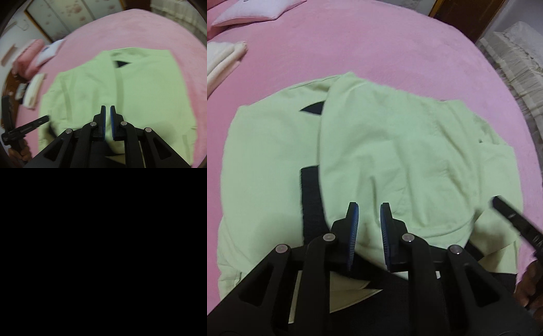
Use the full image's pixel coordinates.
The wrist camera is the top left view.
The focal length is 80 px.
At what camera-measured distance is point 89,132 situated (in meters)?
0.068

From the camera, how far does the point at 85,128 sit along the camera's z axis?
0.075 m

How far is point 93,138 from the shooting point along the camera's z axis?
6.8 cm

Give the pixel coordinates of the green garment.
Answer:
[148, 90]
